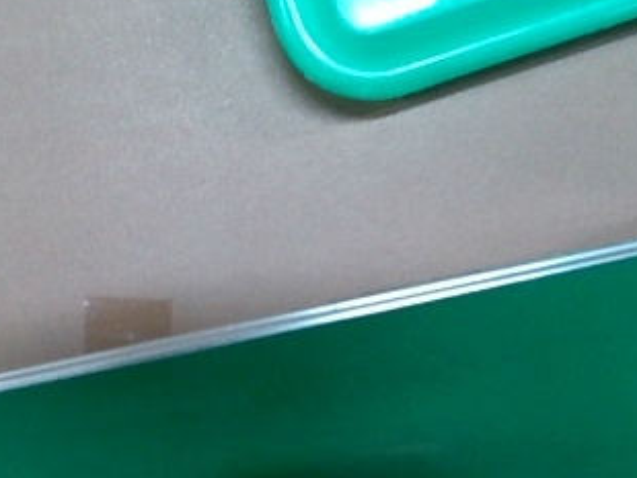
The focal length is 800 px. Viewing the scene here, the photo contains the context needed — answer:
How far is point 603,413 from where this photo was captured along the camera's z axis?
0.206 m

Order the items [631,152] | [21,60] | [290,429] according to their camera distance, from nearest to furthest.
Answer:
[290,429], [21,60], [631,152]

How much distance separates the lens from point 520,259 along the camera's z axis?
10.86 inches

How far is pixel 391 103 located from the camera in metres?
0.269

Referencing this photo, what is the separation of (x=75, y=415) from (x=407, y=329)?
0.285 feet

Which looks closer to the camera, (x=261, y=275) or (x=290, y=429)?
(x=290, y=429)

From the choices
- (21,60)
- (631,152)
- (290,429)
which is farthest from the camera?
(631,152)

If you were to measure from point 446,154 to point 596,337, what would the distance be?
89mm

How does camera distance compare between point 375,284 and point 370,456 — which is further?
point 375,284

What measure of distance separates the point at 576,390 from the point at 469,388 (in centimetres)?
2.7

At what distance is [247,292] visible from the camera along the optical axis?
0.878 feet

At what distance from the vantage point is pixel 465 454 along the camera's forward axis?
203 millimetres

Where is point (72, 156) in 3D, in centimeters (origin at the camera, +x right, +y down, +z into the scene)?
(-8.1, -2.7, 26.0)

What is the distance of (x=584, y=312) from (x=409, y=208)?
8.1cm

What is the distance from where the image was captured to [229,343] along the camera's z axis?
0.646ft

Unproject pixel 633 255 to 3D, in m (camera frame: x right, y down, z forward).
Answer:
(0.076, 0.005, 0.206)

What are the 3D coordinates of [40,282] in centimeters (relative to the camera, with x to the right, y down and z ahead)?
(-9.4, 1.4, 26.1)

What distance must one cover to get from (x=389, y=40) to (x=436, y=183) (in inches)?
1.90

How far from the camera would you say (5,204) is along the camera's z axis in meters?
0.258

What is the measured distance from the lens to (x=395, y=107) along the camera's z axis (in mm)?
269

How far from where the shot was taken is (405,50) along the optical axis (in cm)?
25.1

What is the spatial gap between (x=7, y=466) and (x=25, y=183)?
10.3 centimetres

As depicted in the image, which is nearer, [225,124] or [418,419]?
[418,419]
